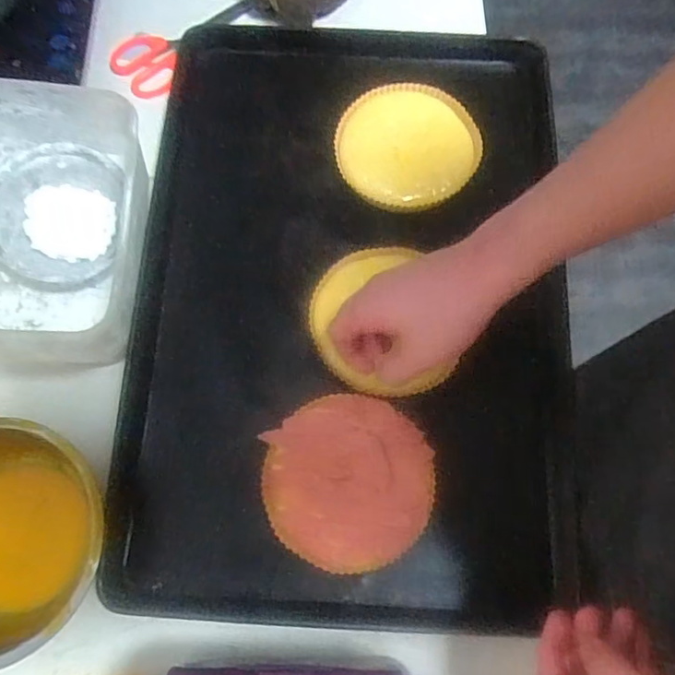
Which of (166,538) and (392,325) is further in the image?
(166,538)

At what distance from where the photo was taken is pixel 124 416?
0.545m

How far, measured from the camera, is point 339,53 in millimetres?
657

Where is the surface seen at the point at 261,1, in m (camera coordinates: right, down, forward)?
(-0.086, -0.378, 0.661)

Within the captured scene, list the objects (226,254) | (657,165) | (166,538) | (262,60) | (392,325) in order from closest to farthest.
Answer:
(657,165), (392,325), (166,538), (226,254), (262,60)

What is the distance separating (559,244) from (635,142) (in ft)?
0.250

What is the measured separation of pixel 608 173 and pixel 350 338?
220mm

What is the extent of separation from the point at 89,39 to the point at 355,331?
0.459 metres

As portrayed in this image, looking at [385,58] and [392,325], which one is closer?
[392,325]

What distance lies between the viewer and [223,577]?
511 millimetres

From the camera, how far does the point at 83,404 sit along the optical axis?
1.831 ft

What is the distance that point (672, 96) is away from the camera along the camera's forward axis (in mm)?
348

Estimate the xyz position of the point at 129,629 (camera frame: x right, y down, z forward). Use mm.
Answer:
(-177, 248, 499)

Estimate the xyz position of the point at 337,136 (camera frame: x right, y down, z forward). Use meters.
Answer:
(0.000, -0.210, 0.613)

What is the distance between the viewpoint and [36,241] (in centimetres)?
56.9

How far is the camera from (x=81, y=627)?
501mm

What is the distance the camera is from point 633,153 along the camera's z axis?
0.367 metres

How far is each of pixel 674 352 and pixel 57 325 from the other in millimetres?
522

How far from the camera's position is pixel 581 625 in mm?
371

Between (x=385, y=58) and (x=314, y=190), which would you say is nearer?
(x=314, y=190)

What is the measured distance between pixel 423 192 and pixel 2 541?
1.665 feet

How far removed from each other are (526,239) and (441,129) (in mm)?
272

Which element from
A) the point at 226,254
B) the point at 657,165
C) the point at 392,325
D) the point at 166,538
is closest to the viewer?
the point at 657,165
